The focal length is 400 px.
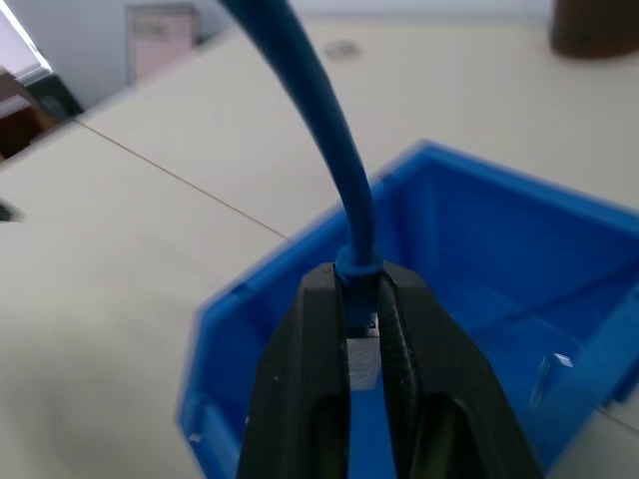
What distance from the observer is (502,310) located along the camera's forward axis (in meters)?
0.20

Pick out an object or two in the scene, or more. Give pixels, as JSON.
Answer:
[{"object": "blue cable", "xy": [329, 150]}]

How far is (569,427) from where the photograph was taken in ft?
0.35

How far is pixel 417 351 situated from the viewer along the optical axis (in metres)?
0.06

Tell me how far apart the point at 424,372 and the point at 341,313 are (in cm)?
1.8

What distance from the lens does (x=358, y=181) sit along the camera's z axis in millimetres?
70

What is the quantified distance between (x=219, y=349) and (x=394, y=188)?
10.8 centimetres

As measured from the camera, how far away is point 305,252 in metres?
0.18

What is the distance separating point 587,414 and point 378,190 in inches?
4.53

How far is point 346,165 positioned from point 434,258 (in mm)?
171

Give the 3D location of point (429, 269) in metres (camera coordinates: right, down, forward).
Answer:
(0.068, 0.018, 0.225)

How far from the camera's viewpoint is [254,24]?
51 mm

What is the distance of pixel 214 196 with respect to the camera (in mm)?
377

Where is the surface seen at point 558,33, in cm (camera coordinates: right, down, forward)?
(23.6, -19.6, 36.9)

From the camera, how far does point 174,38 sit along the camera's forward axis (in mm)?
825

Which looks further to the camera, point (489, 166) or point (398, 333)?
point (489, 166)

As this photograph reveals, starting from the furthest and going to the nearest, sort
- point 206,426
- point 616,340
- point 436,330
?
point 206,426 > point 616,340 > point 436,330

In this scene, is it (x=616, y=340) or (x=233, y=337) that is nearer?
(x=616, y=340)
